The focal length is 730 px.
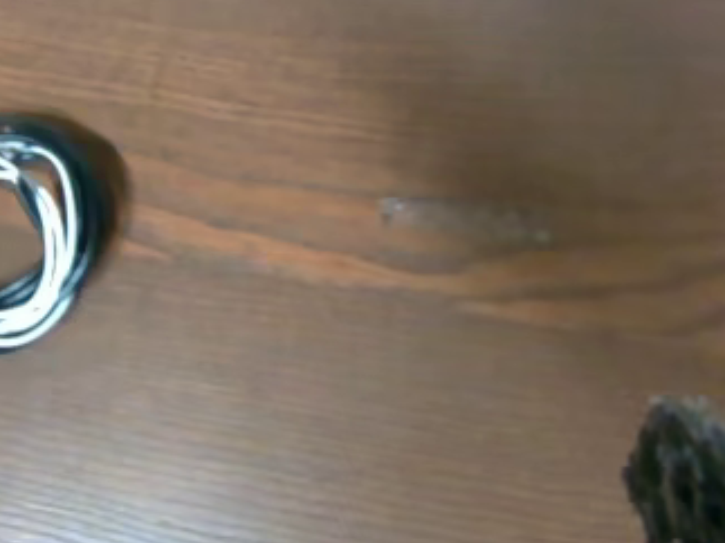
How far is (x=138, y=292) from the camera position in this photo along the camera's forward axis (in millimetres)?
347

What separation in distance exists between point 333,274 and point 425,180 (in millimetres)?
67

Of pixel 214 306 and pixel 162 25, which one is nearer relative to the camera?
pixel 214 306

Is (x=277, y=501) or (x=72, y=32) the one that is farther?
(x=72, y=32)

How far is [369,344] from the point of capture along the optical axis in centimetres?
35.0

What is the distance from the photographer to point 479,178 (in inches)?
14.64

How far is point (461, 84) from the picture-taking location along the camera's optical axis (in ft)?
1.253

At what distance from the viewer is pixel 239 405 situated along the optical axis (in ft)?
1.116

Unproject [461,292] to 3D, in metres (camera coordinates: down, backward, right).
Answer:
(0.010, -0.359, 0.045)

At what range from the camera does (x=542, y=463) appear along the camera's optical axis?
13.60 inches

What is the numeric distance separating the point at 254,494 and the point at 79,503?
80mm

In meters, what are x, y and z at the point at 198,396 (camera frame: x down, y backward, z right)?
(0.058, -0.339, -0.077)

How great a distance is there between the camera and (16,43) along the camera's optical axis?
36.9cm

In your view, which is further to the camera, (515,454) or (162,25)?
(162,25)

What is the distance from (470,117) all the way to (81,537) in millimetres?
275

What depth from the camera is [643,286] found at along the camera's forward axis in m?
0.366

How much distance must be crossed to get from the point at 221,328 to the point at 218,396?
32mm

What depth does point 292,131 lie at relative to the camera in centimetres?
37.0

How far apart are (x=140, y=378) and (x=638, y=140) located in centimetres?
27.2

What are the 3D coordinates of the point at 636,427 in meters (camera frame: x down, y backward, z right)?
(0.069, -0.352, 0.121)

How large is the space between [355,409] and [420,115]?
0.495 feet
